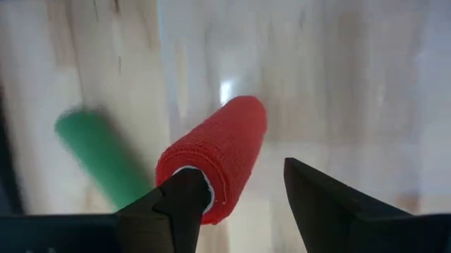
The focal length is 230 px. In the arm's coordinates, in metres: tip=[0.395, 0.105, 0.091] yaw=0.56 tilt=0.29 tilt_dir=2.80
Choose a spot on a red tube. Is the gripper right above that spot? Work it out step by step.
Red tube: pixel (216, 156)
Spot straight below the gripper: (248, 168)
Offset right in the picture ≈ -0.011 m
Offset up in the picture ≈ 0.009 m
Picture right, in the arm's axes = (cos(yaw), sin(yaw)) = (cos(0.56), sin(0.56)) = (0.847, 0.531)
Picture up, in the arm's axes = (-sin(yaw), cos(yaw)) = (-0.531, 0.847)
Move = offset right × picture right + offset up × picture up = -0.011 × (0.847, 0.531) + 0.009 × (-0.531, 0.847) = (-0.014, 0.002) m
New position = tip + move = (0.395, 0.105) + (-0.014, 0.002) = (0.381, 0.107) m
Length of the move = √((-0.014)² + 0.002²) = 0.014 m
Lined up (within 0.02 m)? 0.014 < 0.02, so yes
